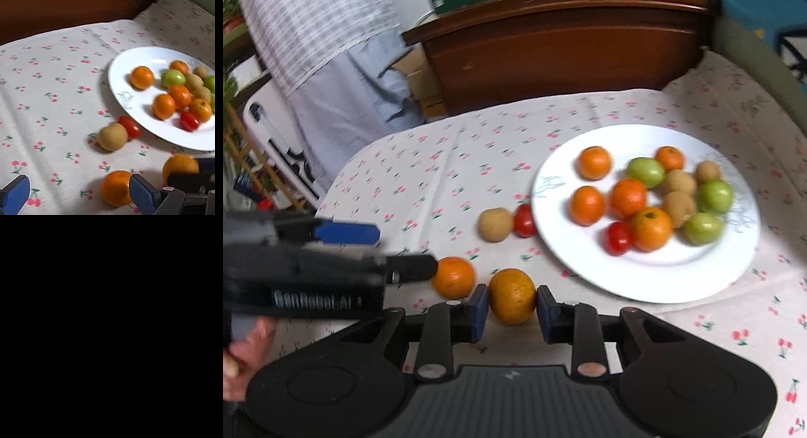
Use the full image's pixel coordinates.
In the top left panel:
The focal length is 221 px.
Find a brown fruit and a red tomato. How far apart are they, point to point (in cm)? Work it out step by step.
Brown fruit: at (112, 139), depth ≈ 20.9 cm
Red tomato: at (129, 126), depth ≈ 22.5 cm
Difference in the image plane ≈ 2.4 cm
Depth difference = 22.5 − 20.9 = 1.6 cm
Total distance = √(difference in the image plane² + depth difference²) = √(2.4² + 1.6²) = 2.9 cm
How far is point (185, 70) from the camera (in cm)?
28.8
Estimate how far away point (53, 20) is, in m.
0.39
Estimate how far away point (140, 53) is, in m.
0.33
